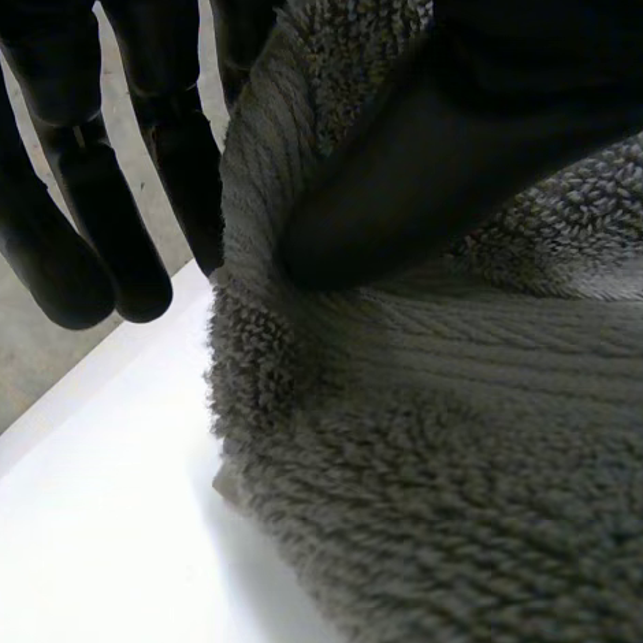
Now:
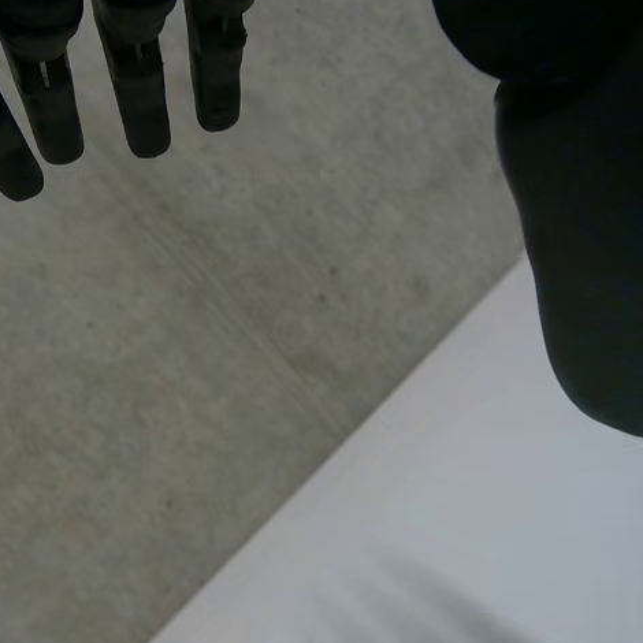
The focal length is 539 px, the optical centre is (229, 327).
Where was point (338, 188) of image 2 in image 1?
out of view
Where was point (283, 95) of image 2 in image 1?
out of view
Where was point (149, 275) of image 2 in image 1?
out of view
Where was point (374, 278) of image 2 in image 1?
out of view
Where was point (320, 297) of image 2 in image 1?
out of view
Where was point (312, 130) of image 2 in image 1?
out of view
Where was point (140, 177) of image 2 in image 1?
out of view
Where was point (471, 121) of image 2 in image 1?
out of view
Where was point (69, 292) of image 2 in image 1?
out of view
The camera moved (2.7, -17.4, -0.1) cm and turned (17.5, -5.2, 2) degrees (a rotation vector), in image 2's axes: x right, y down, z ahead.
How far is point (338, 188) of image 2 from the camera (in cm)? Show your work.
In image 1: out of view, so can't triangulate
Depth ≈ 69.9 cm
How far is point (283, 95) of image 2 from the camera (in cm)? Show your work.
In image 1: out of view, so can't triangulate
Depth ≈ 69.6 cm
